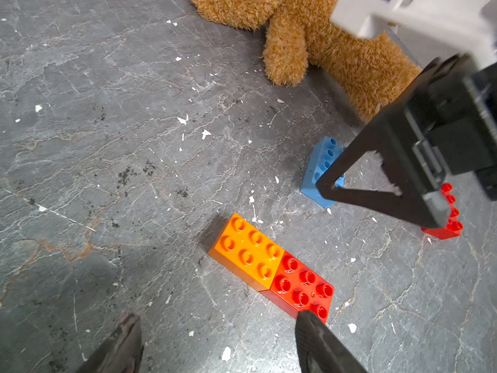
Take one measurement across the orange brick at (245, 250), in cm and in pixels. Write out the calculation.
Actual size ≈ 4.7 cm
Endpoints: (221, 232), (274, 273)
Apparent size = √((274 - 221)² + (273 - 232)²) = 67 px
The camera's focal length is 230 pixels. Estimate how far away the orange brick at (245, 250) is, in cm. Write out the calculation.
Depth = focal length × actual size / apparent size = 230 × 4.7 / 67 = 16.1 cm
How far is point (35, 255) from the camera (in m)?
0.145
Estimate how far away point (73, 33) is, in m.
0.219
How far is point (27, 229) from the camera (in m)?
0.149
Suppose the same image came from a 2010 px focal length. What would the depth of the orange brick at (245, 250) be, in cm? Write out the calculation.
Depth = focal length × actual size / apparent size = 2010 × 4.7 / 67 = 141.0 cm
